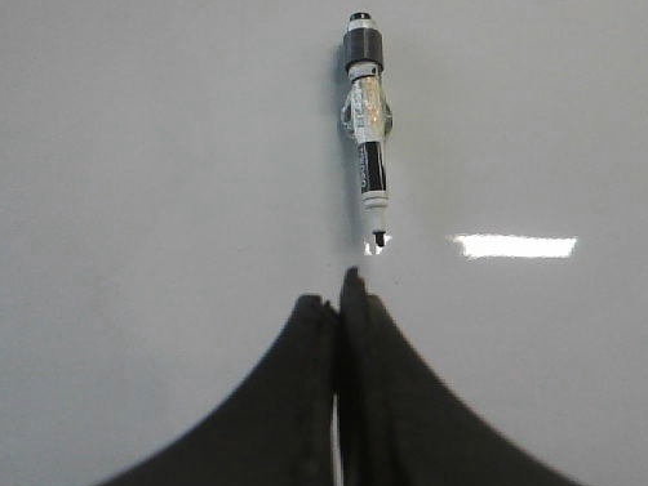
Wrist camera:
Order the surface at (18,459) and the surface at (216,451) by distance to the camera: which is closest?
=> The surface at (216,451) is closest.
Please give distance of the marker pen at pixel (369,129) from the whiteboard at pixel (121,108). I need it in inches.
=> ~5.9 in
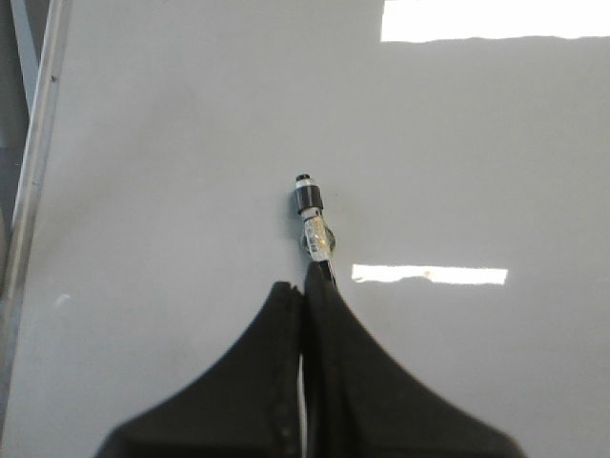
Please give distance of the marker at pixel (313,221) from the whiteboard at pixel (171,142). I need it in inches.
=> ~6.3 in
